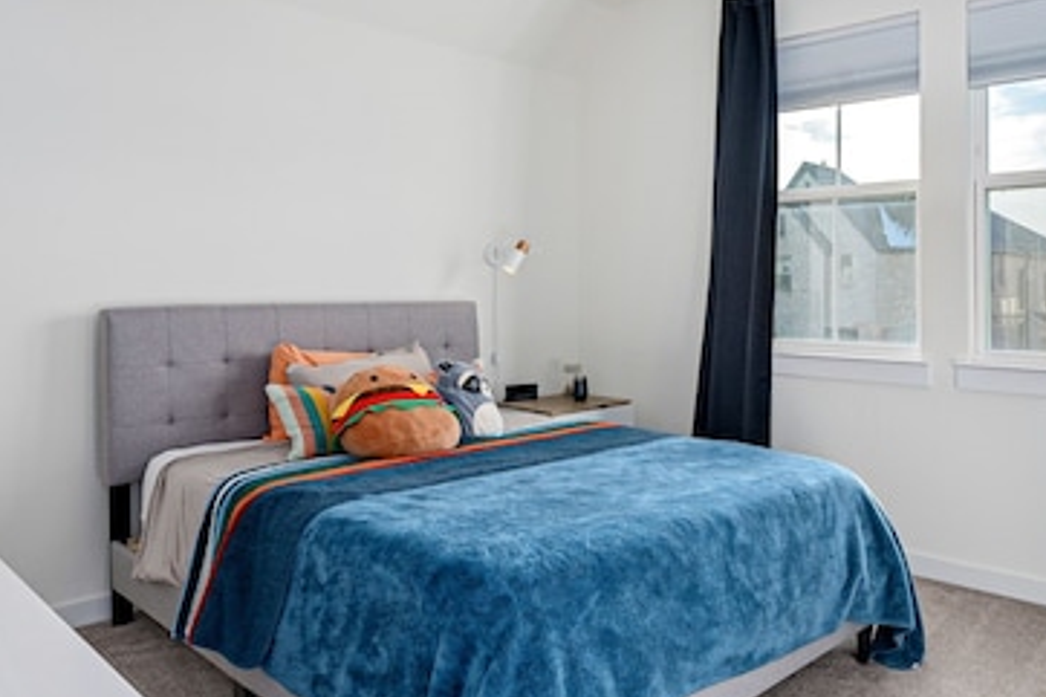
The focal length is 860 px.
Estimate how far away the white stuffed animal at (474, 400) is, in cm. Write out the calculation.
Edges: (452, 360), (486, 438)
Physical size: about 32.7 cm
Size in pixels = sqrt((486 - 452)^2 + (438 - 360)^2) = 85 px
Depth = focal length * physical size / size in pixels = 860 * 32.7 / 85 = 330.8 cm
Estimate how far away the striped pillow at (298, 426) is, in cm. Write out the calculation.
Edges: (301, 385), (301, 458)
Physical size: about 25.1 cm
Size in pixels = 458 - 385 = 73 px
Depth = focal length * physical size / size in pixels = 860 * 25.1 / 73 = 295.7 cm
